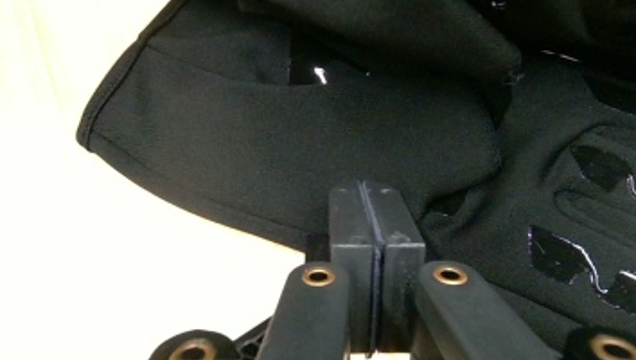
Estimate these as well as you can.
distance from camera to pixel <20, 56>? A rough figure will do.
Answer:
Around 16 cm.
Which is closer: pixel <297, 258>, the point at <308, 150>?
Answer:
Pixel <297, 258>.
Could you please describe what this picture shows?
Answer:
A two-jawed gripper is held over a black fabric item with shiny black patches, which is lying on a pale surface.
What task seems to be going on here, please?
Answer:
Handling a black fabric item
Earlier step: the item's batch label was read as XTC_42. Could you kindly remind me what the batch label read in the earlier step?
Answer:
The batch label read XTC_42.
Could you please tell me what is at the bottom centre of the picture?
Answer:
It is a dark gripper with two jaws close together.
